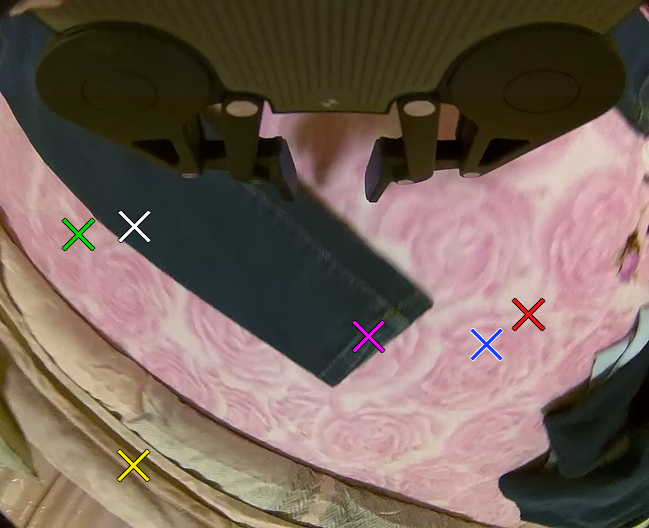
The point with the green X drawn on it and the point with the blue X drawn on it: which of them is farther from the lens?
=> point with the green X drawn on it
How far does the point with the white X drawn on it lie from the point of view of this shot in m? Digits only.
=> 0.246
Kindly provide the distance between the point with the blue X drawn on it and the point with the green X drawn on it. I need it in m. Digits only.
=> 0.459
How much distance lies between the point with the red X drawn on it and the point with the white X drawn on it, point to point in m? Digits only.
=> 0.366
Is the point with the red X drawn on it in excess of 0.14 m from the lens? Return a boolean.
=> true
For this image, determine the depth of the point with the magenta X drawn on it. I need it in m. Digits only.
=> 0.248
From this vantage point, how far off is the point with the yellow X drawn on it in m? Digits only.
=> 0.257
